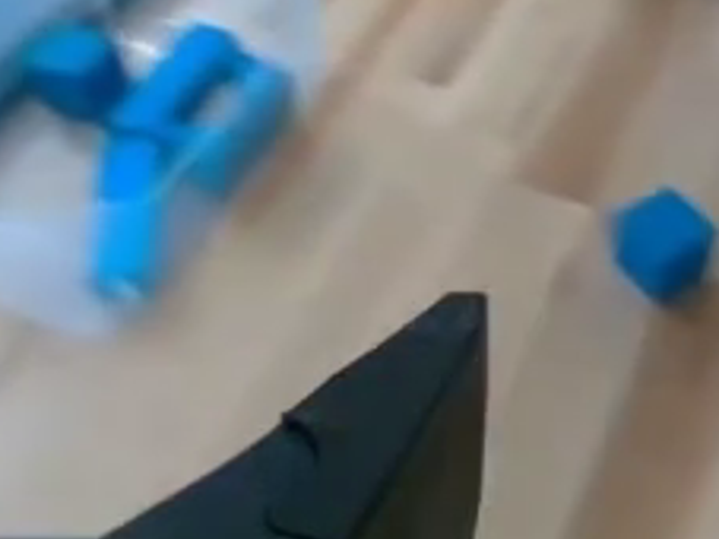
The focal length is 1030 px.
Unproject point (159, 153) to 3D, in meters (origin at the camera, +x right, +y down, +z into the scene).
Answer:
(-0.086, -0.052, 0.476)

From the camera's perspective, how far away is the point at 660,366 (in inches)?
15.72

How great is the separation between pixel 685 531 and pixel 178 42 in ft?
1.074

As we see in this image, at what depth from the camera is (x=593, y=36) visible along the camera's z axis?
520 mm

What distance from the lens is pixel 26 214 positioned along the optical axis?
489 millimetres

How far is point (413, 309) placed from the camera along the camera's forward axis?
431 mm

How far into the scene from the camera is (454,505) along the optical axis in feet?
0.288

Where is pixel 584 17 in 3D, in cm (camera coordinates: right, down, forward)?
(11.9, -13.4, 52.9)

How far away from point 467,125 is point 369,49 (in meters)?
0.077

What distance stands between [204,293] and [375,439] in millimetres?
380

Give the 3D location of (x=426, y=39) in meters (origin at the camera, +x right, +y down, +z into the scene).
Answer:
(0.035, -0.120, 0.532)

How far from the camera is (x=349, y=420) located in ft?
0.256

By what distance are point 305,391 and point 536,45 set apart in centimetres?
22.2

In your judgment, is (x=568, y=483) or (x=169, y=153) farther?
(x=169, y=153)

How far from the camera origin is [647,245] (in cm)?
40.4

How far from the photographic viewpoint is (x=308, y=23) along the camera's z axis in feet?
1.798

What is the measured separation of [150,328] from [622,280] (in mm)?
194

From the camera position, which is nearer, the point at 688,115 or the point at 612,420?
the point at 612,420

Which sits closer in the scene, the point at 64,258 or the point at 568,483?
the point at 568,483

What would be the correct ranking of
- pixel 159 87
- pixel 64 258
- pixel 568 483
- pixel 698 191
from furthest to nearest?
pixel 159 87, pixel 698 191, pixel 64 258, pixel 568 483

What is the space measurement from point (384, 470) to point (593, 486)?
322 millimetres

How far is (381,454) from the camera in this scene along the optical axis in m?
0.072

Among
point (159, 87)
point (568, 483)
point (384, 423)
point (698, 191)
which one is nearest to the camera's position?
point (384, 423)
